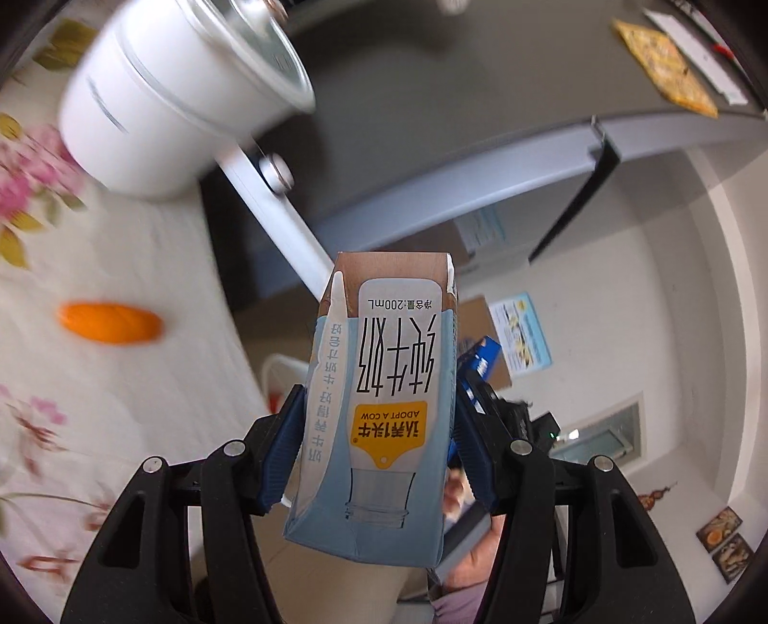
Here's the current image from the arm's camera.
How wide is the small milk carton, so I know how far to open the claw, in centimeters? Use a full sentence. To fit around the small milk carton, the fingers should spread 5.2 cm.
